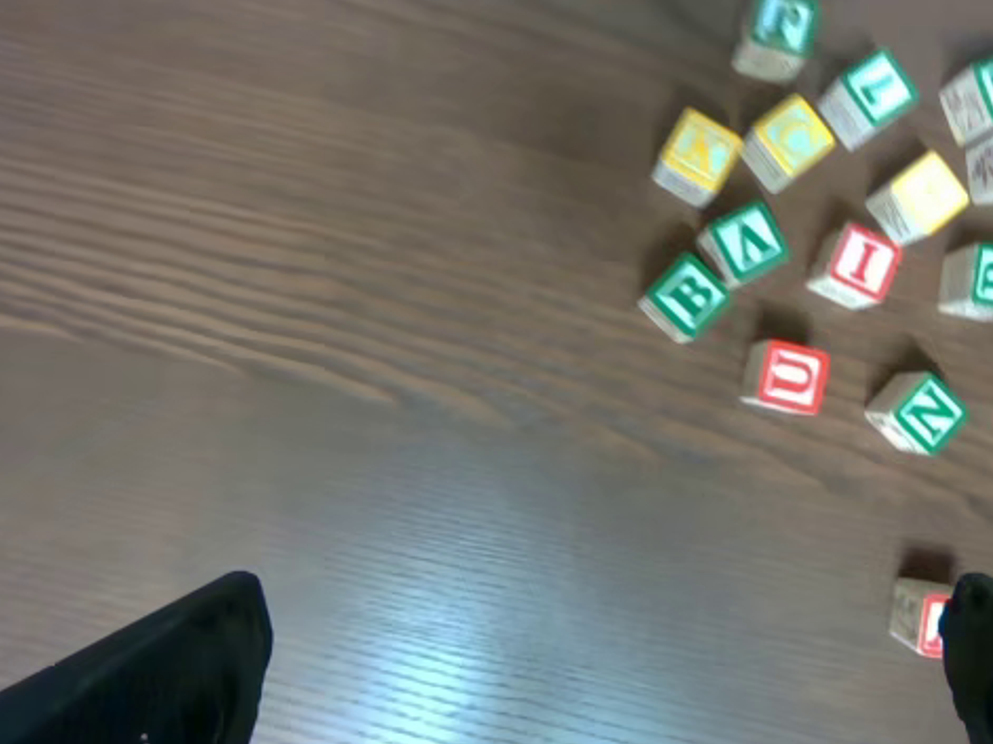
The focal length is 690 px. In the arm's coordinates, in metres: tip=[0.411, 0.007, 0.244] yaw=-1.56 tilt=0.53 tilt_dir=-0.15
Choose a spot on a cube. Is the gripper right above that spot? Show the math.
Cube: at (869, 98)
Where the gripper would land: (551, 470)
Gap right in the image ≈ 0.151 m
Gap up in the image ≈ 0.183 m
Image right, in the arm's axes = (cos(yaw), sin(yaw)) = (cos(-1.56), sin(-1.56)) = (0.011, -1.000)
Image up, in the arm's axes = (-sin(yaw), cos(yaw)) = (1.000, 0.011)
Move = gap right · image right + gap up · image up = 0.151 · (0.011, -1.000) + 0.183 · (1.000, 0.011) = (0.185, -0.149) m
Target = tip + move = (0.411, 0.007) + (0.185, -0.149) = (0.596, -0.142) m
Length of the move = √(0.185² + (-0.149)²) = 0.238 m
Lined up (within 0.02 m)? 0.238 ≥ 0.02, so no
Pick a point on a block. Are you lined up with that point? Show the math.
Block: at (920, 201)
Where the gripper would land: (551, 470)
Gap right in the image ≈ 0.176 m
Gap up in the image ≈ 0.133 m
Image right, in the arm's axes = (cos(yaw), sin(yaw)) = (cos(-1.56), sin(-1.56)) = (0.011, -1.000)
Image up, in the arm's axes = (-sin(yaw), cos(yaw)) = (1.000, 0.011)
Move = gap right · image right + gap up · image up = 0.176 · (0.011, -1.000) + 0.133 · (1.000, 0.011) = (0.135, -0.175) m
Target = tip + move = (0.411, 0.007) + (0.135, -0.175) = (0.546, -0.168) m
Length of the move = √(0.135² + (-0.175)²) = 0.221 m
Lined up (within 0.02 m)? 0.221 ≥ 0.02, so no
